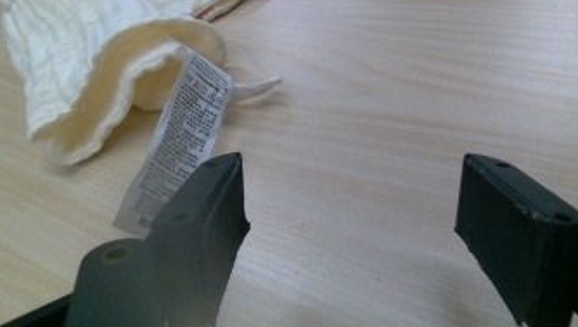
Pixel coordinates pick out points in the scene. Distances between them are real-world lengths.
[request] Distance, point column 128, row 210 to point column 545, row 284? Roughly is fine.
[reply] Around 14 centimetres.
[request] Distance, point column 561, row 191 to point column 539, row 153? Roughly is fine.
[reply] Around 2 centimetres.
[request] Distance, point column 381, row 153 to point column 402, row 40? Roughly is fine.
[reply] Around 8 centimetres.
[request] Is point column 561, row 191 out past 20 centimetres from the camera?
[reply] No
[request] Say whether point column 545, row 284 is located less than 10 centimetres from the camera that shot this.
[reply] Yes
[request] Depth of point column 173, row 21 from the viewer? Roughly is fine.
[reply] Close to 19 centimetres.
